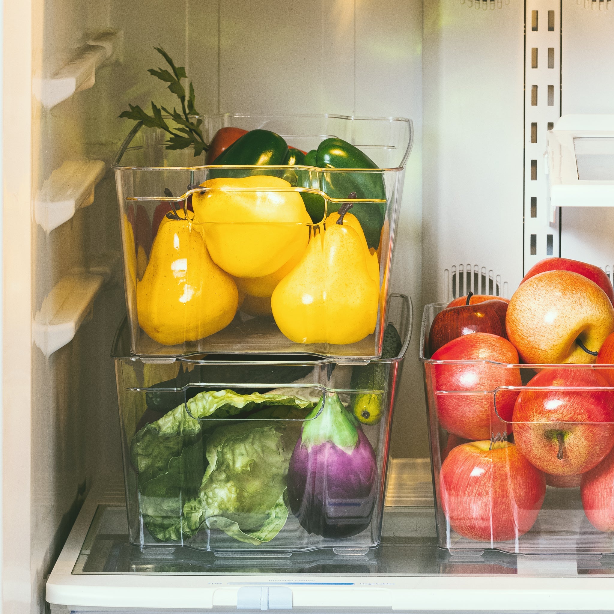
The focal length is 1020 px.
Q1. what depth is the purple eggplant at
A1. 75.0 centimeters

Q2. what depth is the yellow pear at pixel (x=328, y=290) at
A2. 72.8 centimeters

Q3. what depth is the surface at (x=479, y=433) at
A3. 75.2 centimeters

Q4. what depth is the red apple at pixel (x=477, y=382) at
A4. 74.2 centimeters

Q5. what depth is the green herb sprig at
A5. 88.7 centimeters

